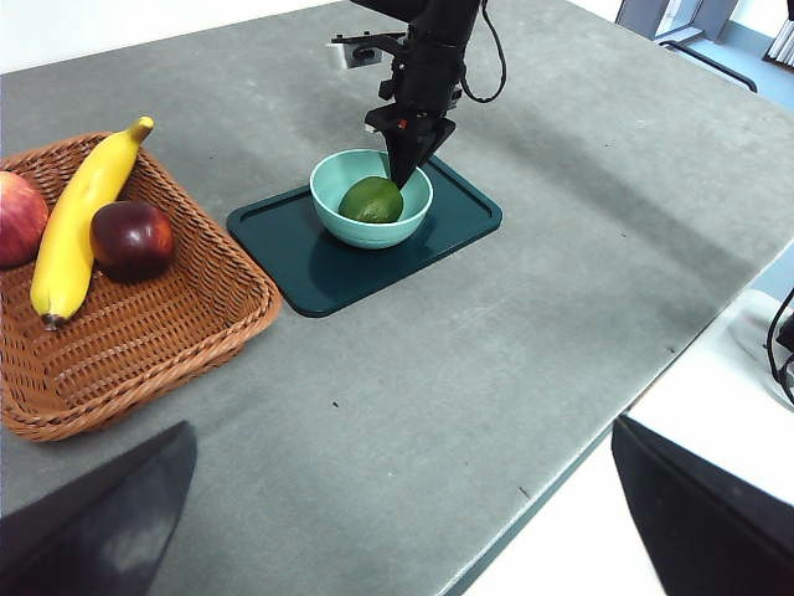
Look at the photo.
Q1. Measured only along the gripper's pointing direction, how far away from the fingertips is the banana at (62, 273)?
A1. 0.318 metres from the fingertips.

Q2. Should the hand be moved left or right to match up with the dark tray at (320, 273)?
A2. Confirmed: left.

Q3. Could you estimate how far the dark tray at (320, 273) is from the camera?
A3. 0.536 metres, roughly.

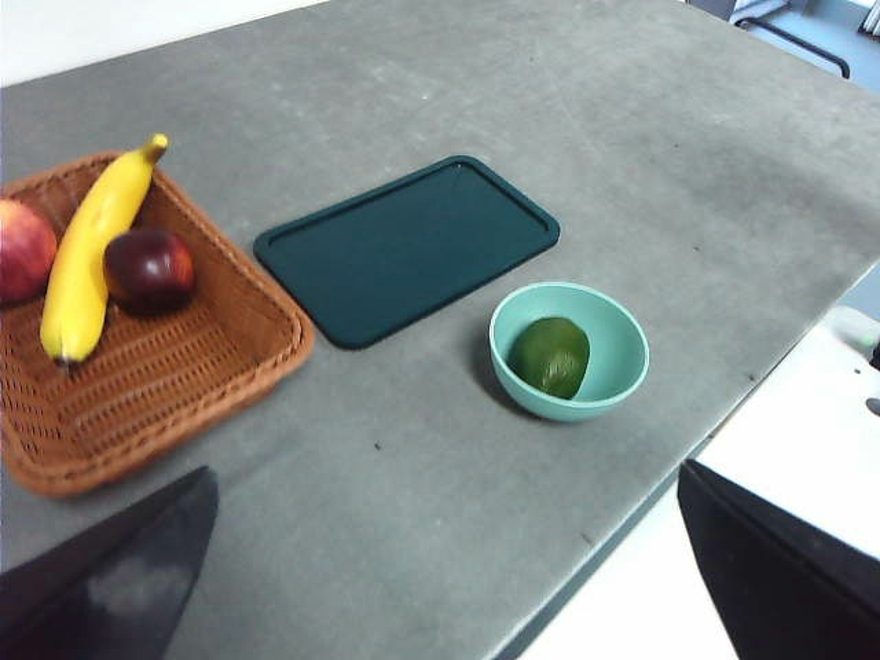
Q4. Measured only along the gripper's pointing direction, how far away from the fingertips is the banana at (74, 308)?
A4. 0.321 metres from the fingertips.

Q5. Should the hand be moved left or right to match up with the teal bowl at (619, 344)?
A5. Confirmed: right.

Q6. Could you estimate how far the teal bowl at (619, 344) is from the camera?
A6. 0.498 metres, roughly.

